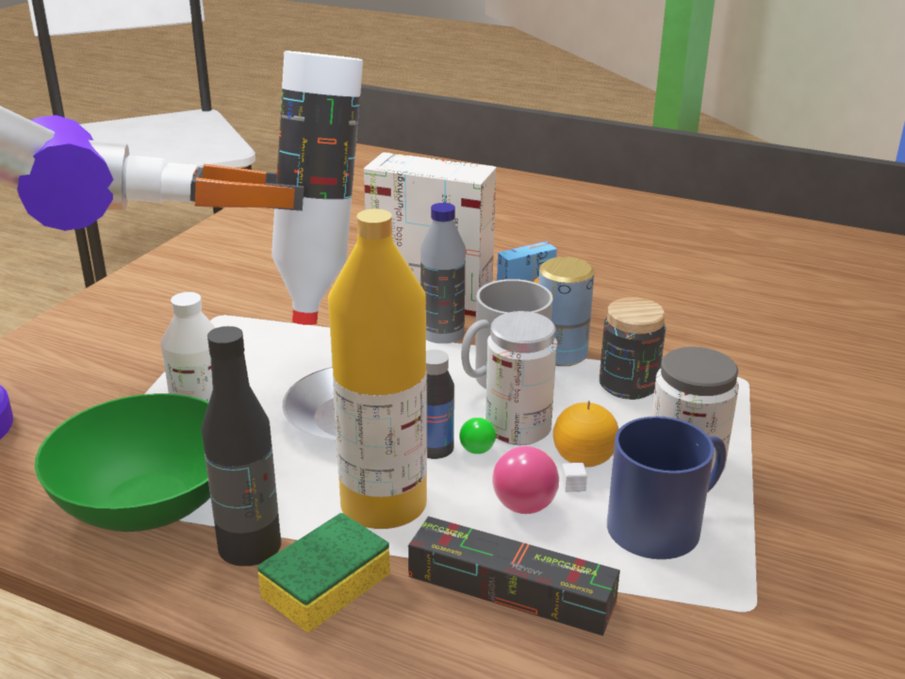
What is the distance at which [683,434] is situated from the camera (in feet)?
3.280

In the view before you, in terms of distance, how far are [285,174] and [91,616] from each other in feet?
1.684

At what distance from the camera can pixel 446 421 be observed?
3.580 feet

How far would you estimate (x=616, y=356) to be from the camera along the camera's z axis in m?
1.189

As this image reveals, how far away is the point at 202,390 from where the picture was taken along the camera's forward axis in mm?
1107

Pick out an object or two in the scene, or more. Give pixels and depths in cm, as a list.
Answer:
- cube [574,477]: 105.3 cm

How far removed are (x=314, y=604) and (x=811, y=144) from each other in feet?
11.199

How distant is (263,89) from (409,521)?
3897 mm

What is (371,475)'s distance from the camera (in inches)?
38.53

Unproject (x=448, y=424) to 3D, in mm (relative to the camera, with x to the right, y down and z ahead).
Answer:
(-4, 90, 1096)

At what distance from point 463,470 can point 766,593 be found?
328 mm

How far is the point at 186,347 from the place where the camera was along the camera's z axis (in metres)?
1.082

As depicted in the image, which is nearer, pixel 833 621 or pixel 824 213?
pixel 833 621

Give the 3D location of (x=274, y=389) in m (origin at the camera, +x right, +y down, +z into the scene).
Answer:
(-0.211, 0.060, 1.228)

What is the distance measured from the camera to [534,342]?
1068mm

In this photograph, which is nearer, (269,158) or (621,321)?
(621,321)

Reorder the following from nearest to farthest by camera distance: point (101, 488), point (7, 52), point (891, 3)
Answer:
point (101, 488), point (891, 3), point (7, 52)

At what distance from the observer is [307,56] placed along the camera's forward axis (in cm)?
112.4
